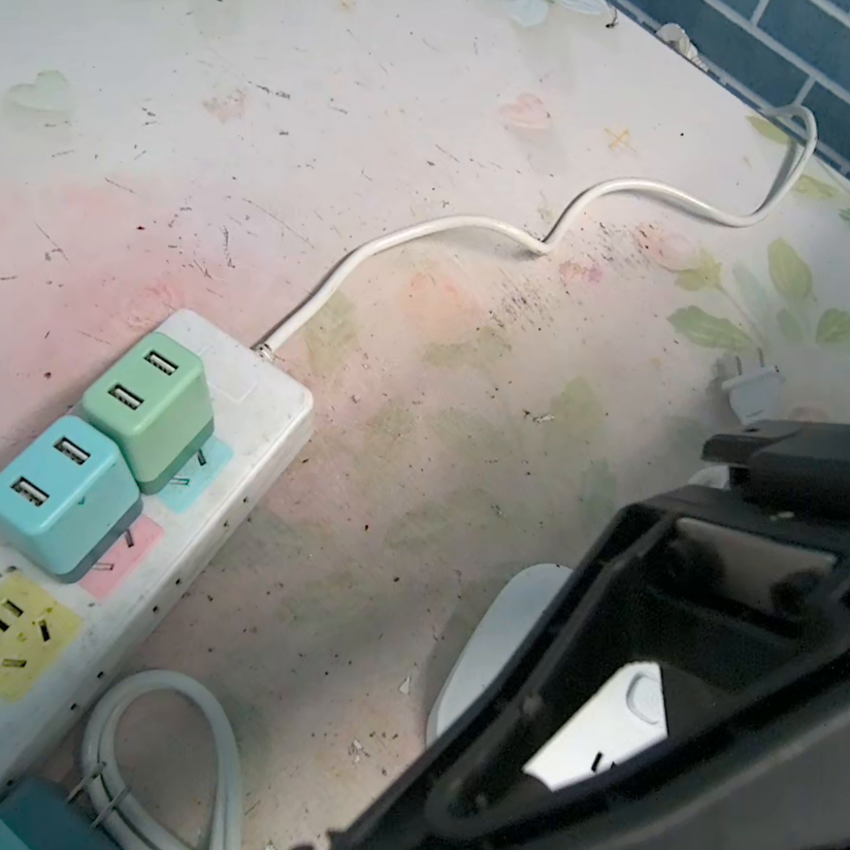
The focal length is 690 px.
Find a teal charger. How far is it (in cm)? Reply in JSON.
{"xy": [59, 496], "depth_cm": 23.2}
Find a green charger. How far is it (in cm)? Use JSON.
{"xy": [148, 405], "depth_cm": 25.0}
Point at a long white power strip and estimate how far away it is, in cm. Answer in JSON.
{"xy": [254, 405], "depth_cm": 31.0}
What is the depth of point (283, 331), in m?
0.35
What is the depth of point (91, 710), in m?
0.27
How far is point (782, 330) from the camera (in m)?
0.44
